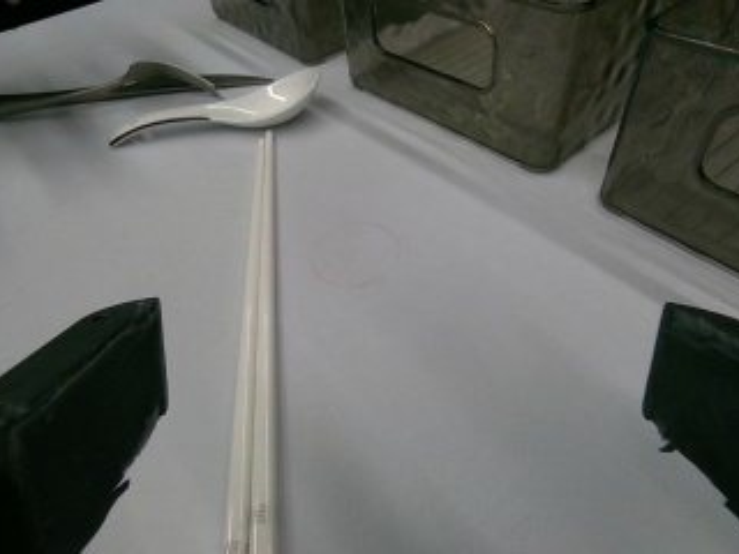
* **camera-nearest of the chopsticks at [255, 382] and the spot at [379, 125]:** chopsticks at [255, 382]
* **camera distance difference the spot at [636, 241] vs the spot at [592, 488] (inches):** 2.4
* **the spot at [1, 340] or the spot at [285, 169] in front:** spot at [1, 340]
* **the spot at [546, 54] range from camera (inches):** 8.0
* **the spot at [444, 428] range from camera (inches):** 6.4
